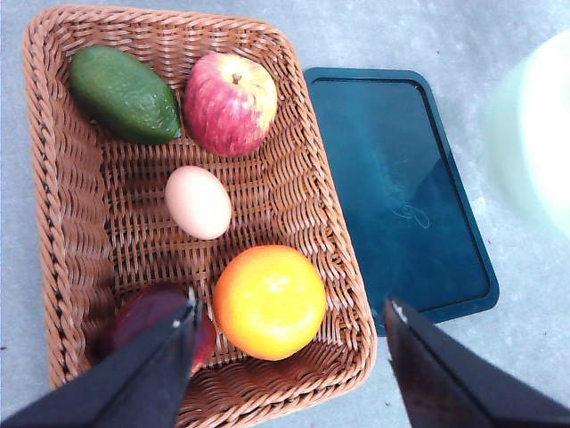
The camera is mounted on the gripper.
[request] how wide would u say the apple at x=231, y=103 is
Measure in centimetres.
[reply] 6.8 cm.
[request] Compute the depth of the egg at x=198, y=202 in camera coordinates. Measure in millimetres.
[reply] 285 mm.
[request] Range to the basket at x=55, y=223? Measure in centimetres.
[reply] 23.7 cm.
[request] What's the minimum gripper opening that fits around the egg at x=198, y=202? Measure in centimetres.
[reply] 5.8 cm.
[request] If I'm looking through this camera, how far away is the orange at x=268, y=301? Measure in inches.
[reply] 10.3 in.
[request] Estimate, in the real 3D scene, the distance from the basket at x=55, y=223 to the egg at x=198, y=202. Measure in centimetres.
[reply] 8.6 cm.
